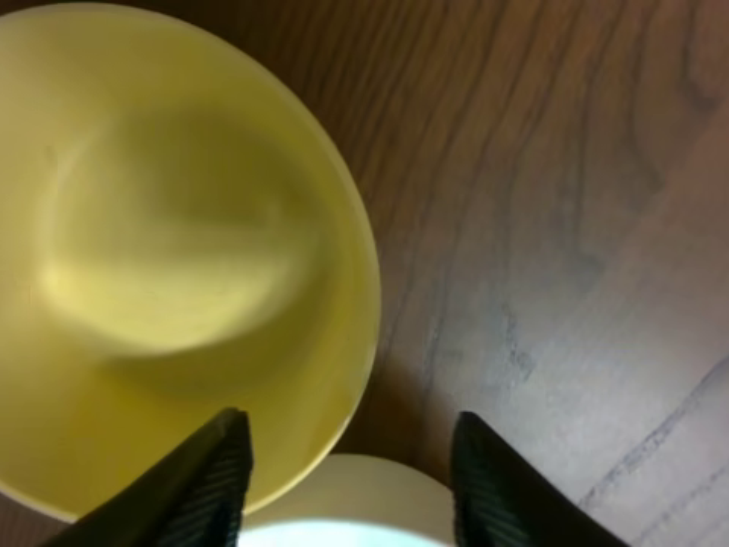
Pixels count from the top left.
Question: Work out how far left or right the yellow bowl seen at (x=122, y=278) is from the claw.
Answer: From here, 2.8 in to the left.

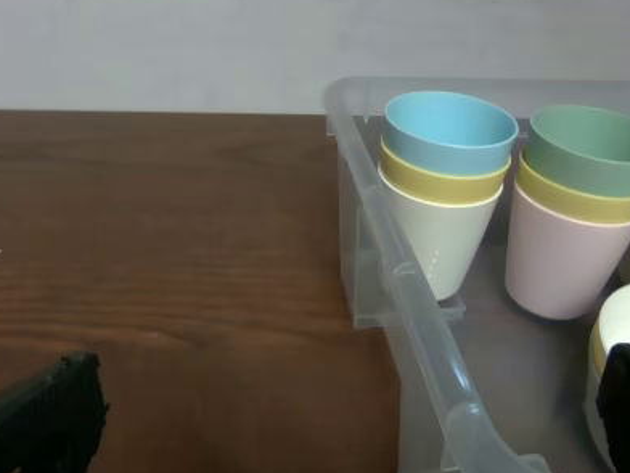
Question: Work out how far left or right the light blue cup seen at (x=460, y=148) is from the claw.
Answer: From here, 2.4 in to the right.

